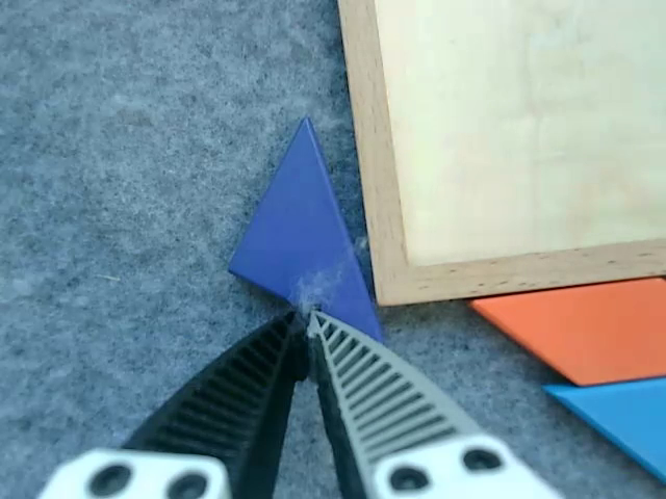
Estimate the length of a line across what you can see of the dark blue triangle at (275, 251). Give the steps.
True span ≈ 3.2 cm
Opposite edges: (229, 267), (346, 228)
Span in the image = sqrt((346 - 229)^2 + (267 - 228)^2) = 123 px
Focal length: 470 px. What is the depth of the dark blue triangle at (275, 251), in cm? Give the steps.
Depth = focal length * true span / span in the image = 470 * 3.2 / 123 = 12.2 cm
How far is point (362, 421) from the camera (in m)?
0.086
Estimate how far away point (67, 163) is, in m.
0.136
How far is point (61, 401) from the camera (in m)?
0.131
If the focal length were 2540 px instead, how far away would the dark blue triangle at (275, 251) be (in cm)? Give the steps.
Depth = focal length * true span / span in the image = 2540 * 3.2 / 123 = 66.1 cm
